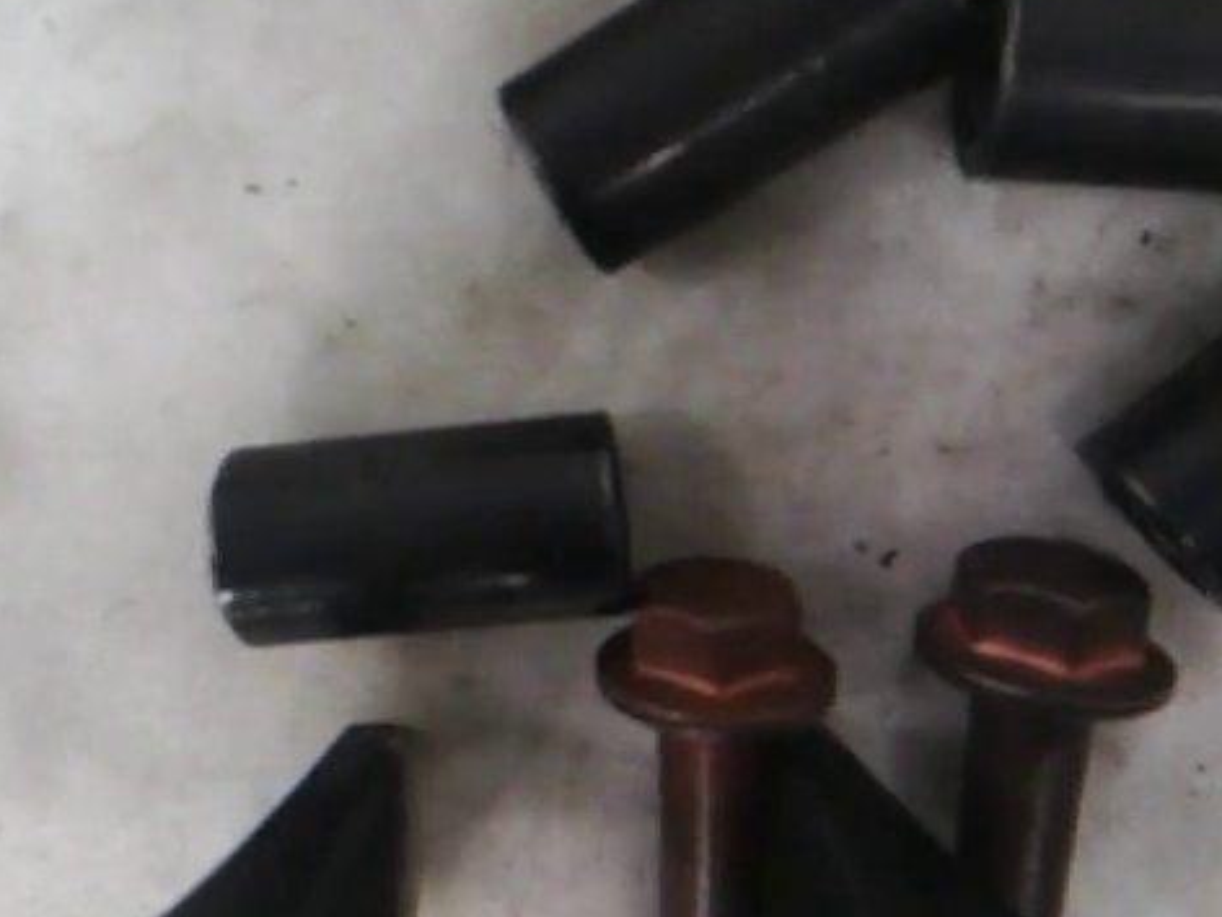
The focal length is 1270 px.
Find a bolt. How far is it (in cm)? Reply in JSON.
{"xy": [1039, 628], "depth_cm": 10.3}
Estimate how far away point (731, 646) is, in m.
0.103
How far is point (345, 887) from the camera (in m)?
0.086
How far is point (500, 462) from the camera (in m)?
0.105
